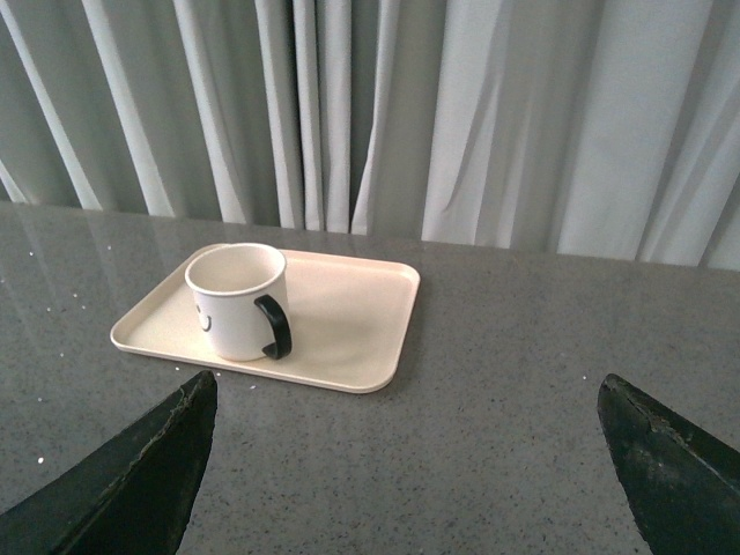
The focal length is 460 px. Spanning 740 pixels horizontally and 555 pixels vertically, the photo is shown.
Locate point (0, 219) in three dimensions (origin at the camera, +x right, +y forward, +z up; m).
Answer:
(-0.622, 0.767, 0.108)

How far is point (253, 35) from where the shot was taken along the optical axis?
598mm

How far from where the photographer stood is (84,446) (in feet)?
1.22

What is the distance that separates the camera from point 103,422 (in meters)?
0.39

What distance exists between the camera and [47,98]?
0.68 metres

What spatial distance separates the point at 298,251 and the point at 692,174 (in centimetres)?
48.8

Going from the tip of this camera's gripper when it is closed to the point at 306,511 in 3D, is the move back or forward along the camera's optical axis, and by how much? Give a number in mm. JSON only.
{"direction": "forward", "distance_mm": 223}

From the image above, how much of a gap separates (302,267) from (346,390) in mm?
242

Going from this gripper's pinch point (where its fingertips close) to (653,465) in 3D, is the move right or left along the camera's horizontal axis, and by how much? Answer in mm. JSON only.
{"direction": "right", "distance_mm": 43}

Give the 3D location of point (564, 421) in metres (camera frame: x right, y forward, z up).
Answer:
(0.165, 0.390, -0.118)

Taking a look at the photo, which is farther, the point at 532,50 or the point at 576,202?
the point at 576,202

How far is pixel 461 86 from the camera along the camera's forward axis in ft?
1.75

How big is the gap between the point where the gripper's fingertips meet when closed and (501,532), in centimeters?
26.7

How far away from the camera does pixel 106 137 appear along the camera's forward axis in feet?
2.44

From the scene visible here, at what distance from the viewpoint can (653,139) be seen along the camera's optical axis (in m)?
0.52

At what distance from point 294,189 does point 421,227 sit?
19.7 cm

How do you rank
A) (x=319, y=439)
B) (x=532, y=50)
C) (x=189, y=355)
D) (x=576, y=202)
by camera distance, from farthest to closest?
(x=576, y=202) → (x=532, y=50) → (x=189, y=355) → (x=319, y=439)

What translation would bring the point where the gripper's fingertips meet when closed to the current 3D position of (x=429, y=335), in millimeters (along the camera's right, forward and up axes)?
(55, 391, -34)

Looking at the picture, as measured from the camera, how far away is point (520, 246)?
66.1cm

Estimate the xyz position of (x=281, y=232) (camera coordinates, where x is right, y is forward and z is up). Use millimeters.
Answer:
(-137, 713, 77)

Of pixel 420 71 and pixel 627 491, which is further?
pixel 420 71

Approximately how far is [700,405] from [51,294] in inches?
28.13

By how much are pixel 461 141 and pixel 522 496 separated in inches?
15.99

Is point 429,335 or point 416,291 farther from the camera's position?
point 416,291

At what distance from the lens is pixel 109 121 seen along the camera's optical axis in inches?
28.48

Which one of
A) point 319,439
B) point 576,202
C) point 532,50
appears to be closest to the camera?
point 319,439

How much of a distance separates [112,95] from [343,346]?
0.52m
